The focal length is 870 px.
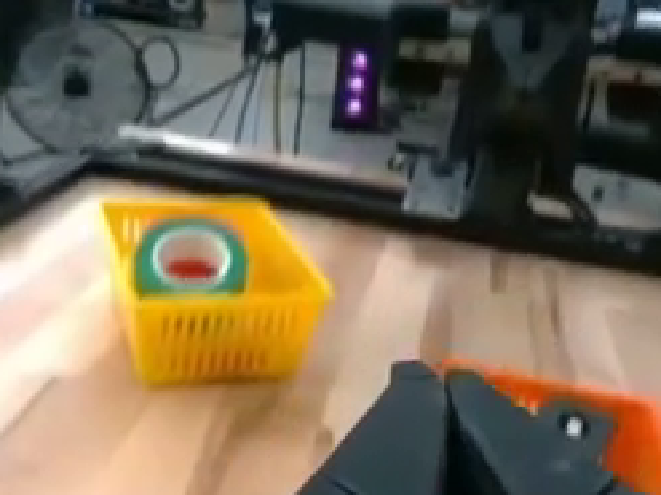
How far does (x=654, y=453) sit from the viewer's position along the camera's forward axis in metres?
0.374

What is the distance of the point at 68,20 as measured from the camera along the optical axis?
3237 millimetres

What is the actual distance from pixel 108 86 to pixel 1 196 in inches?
100.27

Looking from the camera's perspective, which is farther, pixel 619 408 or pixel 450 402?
pixel 619 408

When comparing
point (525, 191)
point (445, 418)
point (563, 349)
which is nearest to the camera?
point (445, 418)

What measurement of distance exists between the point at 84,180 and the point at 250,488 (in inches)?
17.30

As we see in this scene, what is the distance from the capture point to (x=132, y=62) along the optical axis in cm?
319.3

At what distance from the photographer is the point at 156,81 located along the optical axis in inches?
133.58

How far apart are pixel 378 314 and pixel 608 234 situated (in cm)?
26.9

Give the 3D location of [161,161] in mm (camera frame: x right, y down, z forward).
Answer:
(-152, -77, 790)

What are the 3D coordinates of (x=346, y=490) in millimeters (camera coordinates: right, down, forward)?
(1, 20, 73)

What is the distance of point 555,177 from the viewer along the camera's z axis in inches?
29.03

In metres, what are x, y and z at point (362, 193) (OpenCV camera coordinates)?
(0.030, -0.048, 0.790)

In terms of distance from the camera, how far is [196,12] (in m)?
3.913

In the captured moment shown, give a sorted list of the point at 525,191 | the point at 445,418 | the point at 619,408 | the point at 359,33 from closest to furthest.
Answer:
the point at 445,418 < the point at 619,408 < the point at 525,191 < the point at 359,33

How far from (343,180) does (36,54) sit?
8.134ft

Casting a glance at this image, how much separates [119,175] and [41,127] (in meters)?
2.289

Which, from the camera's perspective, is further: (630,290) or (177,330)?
(630,290)

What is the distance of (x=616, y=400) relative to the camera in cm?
40.8

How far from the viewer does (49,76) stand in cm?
300.8

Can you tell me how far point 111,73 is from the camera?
3122 millimetres

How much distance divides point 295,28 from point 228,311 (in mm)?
690

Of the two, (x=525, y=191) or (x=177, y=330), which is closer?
(x=177, y=330)
